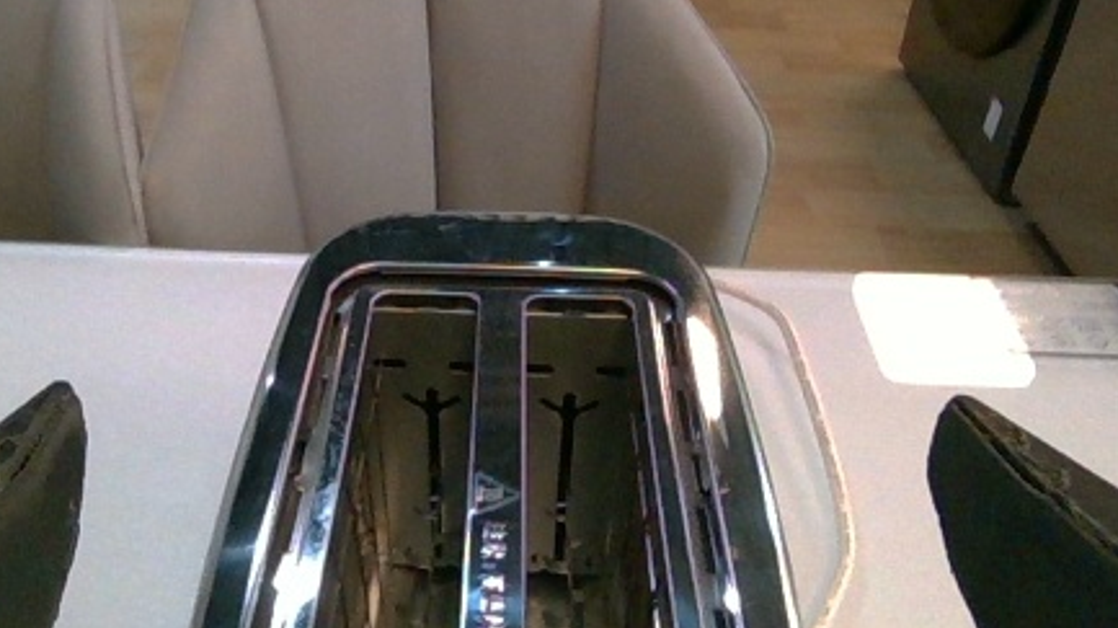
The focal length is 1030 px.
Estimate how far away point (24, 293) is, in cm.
68.9
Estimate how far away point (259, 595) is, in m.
0.26
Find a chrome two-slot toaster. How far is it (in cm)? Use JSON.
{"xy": [499, 577], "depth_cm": 26.4}
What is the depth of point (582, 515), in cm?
41.9
